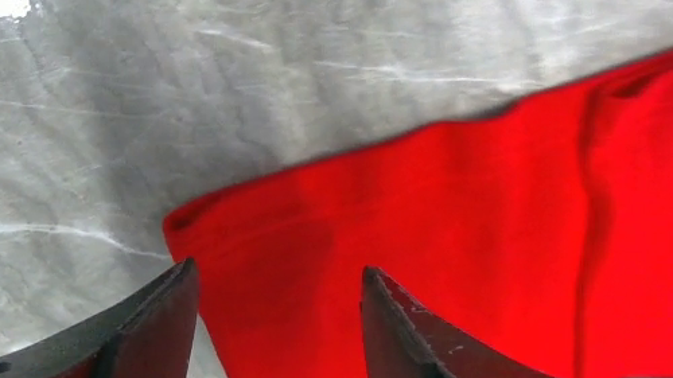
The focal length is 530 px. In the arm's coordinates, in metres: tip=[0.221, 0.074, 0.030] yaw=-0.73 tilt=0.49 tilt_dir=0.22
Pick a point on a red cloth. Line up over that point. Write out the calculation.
Red cloth: at (560, 226)
Where the gripper would land: (259, 233)
Error right in the picture ≈ 0.117 m
Error up in the picture ≈ -0.012 m
Picture right, in the arm's axes = (cos(yaw), sin(yaw)) = (cos(-0.73), sin(-0.73)) = (0.745, -0.667)
Picture up, in the arm's axes = (-sin(yaw), cos(yaw)) = (0.667, 0.745)
Move = error right * picture right + error up * picture up = 0.117 * (0.745, -0.667) + (-0.012) * (0.667, 0.745) = (0.079, -0.087) m
New position = tip + move = (0.221, 0.074) + (0.079, -0.087) = (0.300, -0.013) m
Length of the move = sqrt(0.079^2 + (-0.087)^2) = 0.118 m
Lined up already (within 0.02 m)? 0.118 >= 0.02, so no
